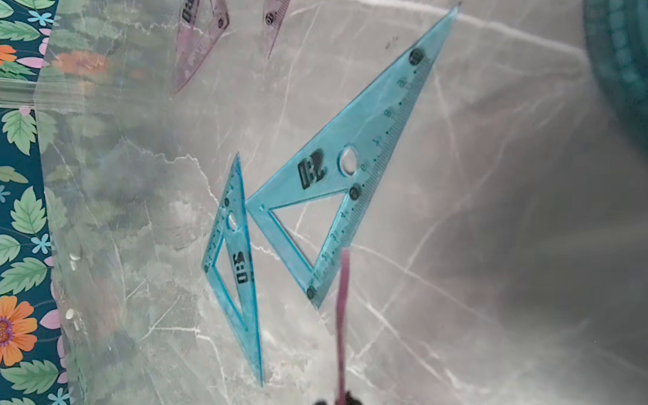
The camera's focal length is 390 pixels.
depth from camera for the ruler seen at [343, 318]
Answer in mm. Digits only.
157
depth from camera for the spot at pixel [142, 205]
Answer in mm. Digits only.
320
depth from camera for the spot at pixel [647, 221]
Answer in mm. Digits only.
85
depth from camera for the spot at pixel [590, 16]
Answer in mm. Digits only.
90
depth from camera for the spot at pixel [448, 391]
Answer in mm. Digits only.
125
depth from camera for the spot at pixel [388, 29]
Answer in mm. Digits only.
132
